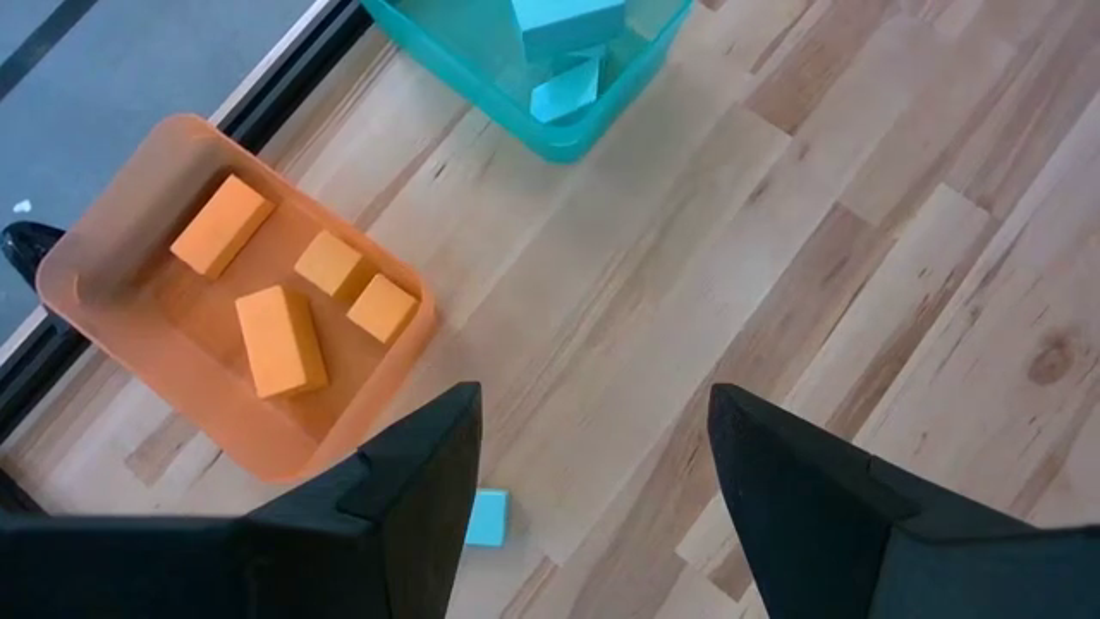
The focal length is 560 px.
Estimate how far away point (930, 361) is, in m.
0.322
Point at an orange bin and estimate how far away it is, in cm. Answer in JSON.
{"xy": [103, 310], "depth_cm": 32.4}
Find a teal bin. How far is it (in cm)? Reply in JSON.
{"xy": [535, 126], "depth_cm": 30.3}
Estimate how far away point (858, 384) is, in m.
0.322
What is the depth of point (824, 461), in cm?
7.2
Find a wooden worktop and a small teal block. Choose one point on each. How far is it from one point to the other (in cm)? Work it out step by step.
Wooden worktop: at (825, 258), depth ≈ 33.6 cm
Small teal block: at (487, 514), depth ≈ 31.1 cm
Offset in the image plane ≈ 24.9 cm
Depth offset = 33.6 - 31.1 = 2.5 cm
Straight-line distance = √(offset in the image plane² + depth offset²) = √(24.9² + 2.5²) = 25.0 cm
